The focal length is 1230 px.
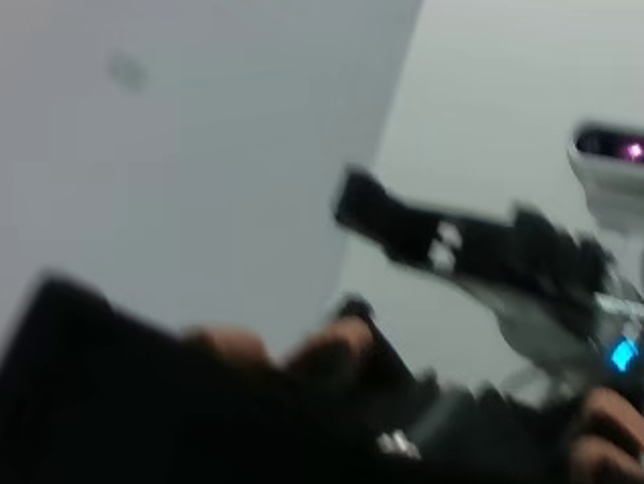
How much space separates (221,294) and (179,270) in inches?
1.48

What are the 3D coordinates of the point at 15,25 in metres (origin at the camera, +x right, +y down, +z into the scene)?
(-0.216, -0.153, 0.871)

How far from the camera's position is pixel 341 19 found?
92.3 cm

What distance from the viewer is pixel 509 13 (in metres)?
1.85

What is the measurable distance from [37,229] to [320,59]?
24.4cm

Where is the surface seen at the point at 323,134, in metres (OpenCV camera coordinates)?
(0.001, -0.081, 0.931)

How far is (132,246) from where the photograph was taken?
910mm

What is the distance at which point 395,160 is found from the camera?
1.91 metres

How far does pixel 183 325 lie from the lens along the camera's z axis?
0.93 meters

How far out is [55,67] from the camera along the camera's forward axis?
34.70 inches

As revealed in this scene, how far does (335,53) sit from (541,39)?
96.6cm

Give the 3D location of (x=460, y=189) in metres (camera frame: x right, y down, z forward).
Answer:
(0.209, -0.079, 1.862)

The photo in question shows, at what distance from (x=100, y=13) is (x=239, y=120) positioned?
0.13 meters

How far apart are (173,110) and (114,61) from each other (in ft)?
0.18

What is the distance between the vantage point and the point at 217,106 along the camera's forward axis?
0.91m

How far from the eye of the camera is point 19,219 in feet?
2.92

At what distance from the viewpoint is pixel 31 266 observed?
897 millimetres
